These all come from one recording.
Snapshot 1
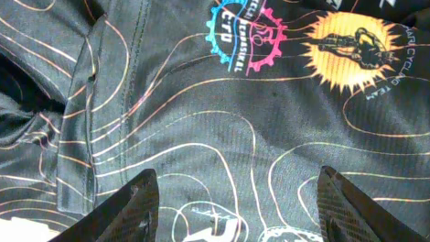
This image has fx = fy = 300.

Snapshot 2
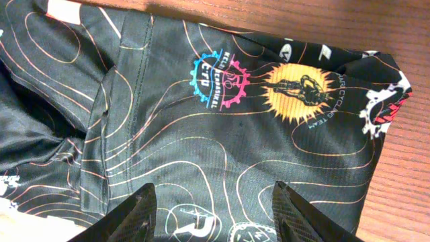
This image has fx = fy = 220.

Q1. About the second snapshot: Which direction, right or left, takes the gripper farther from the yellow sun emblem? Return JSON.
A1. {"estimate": "left"}

